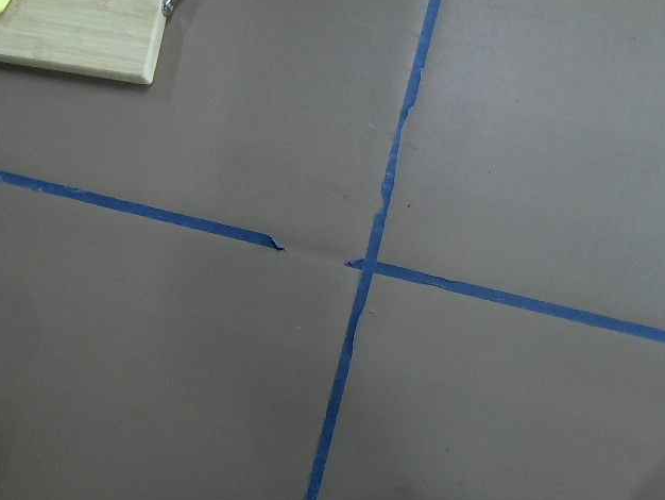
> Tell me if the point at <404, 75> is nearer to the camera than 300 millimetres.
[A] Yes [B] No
[B] No
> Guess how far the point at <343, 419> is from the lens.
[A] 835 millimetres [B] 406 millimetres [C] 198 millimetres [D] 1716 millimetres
[B] 406 millimetres
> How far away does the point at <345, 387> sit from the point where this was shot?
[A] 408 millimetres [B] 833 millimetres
[A] 408 millimetres
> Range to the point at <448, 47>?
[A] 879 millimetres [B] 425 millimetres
[B] 425 millimetres
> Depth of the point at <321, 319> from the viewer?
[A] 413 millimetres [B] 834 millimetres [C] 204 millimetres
[A] 413 millimetres
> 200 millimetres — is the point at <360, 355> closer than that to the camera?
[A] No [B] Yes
[A] No
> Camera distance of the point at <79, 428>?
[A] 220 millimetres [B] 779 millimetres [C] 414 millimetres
[C] 414 millimetres
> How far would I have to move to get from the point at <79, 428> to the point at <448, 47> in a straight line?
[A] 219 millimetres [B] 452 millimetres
[B] 452 millimetres
